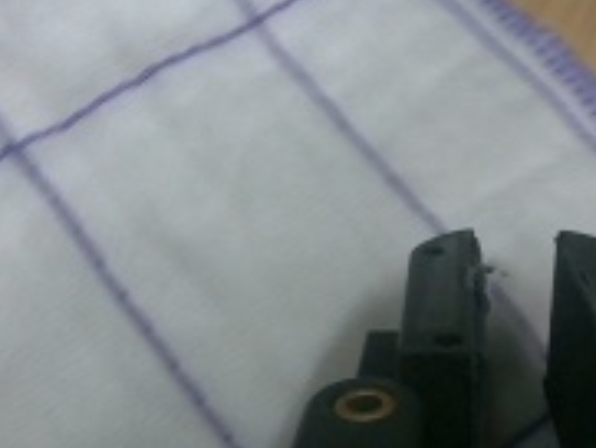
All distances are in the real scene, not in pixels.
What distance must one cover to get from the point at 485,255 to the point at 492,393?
0.89 inches

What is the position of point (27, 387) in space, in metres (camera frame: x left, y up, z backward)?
(0.037, -0.023, -0.110)

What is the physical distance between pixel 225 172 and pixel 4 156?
3.5cm

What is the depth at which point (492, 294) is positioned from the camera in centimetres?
9.9

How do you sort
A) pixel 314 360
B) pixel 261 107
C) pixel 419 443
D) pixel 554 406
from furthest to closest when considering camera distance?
pixel 261 107 → pixel 314 360 → pixel 554 406 → pixel 419 443

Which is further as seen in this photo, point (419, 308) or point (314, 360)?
point (314, 360)

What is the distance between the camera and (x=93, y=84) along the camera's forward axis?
5.31 inches

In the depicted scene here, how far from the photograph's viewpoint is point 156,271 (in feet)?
0.385

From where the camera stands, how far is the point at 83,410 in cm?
10.8

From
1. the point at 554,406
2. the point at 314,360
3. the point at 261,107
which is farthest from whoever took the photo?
the point at 261,107

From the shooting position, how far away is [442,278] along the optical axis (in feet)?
0.284

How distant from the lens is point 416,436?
2.55 inches

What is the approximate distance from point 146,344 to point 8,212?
31 mm

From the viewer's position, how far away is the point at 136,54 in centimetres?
13.7

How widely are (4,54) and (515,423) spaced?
107 millimetres

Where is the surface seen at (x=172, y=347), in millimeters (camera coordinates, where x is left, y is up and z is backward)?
(18, -19, -111)

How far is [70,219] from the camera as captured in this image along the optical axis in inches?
4.81

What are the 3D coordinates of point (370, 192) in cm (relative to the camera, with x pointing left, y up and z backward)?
(-1.3, 0.5, -12.3)

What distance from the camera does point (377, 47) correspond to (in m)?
0.138

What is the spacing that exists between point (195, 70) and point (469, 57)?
51 mm

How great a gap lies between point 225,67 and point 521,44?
57mm

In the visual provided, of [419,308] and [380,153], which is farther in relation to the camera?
[380,153]

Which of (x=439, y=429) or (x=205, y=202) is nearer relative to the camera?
(x=439, y=429)
